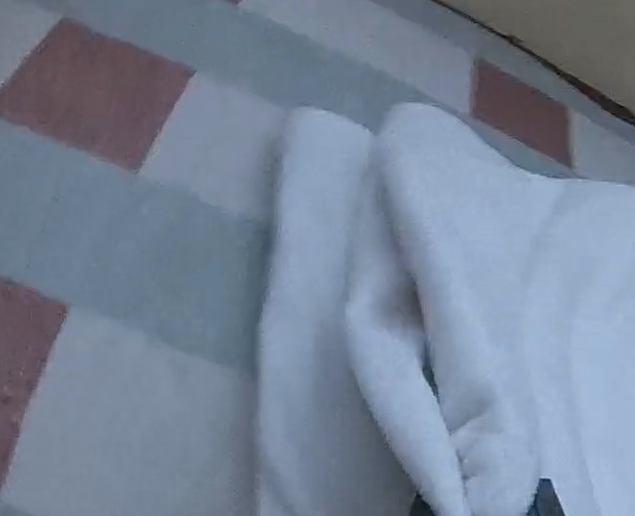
How much farther away does the spot at pixel (565, 168) sit than the spot at pixel (168, 28)? Answer: about 6.7 cm
Looking at this photo, is the spot at pixel (567, 11) or the spot at pixel (179, 290) farther from where the picture was taken? Answer: the spot at pixel (567, 11)
Tell which is farther away: the spot at pixel (374, 324) or the spot at pixel (320, 173). Answer: the spot at pixel (320, 173)
How far do you reckon the spot at pixel (168, 28) is from the spot at pixel (179, 290)? Answer: about 13.6 cm
In this picture, how far from the camera is the spot at pixel (625, 107)? Answer: about 48.4 cm
What distance is there between the spot at pixel (374, 324) and the spot at pixel (567, 11)? Answer: about 35.5 cm
